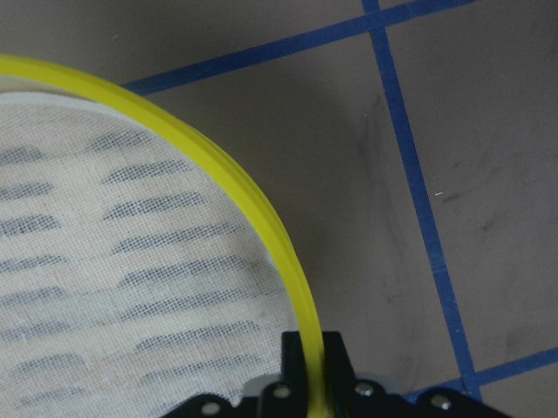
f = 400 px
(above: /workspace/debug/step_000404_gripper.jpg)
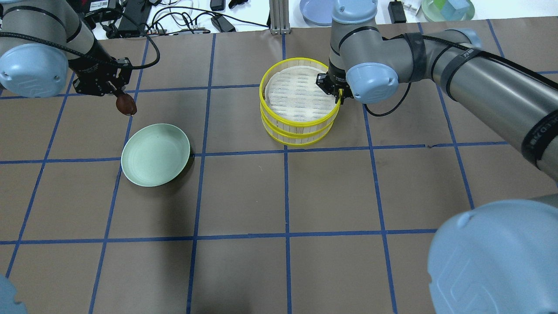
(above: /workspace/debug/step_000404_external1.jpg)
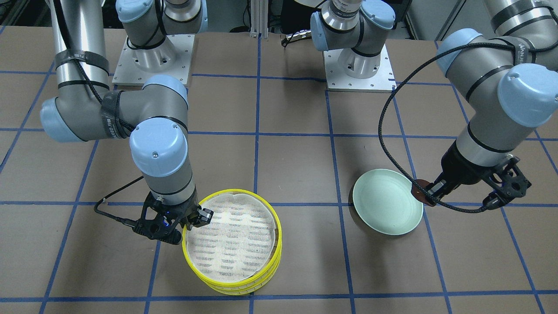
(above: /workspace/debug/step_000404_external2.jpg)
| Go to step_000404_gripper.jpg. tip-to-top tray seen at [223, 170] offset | 31 mm to the left, then 74 mm up, then 21 mm back. |
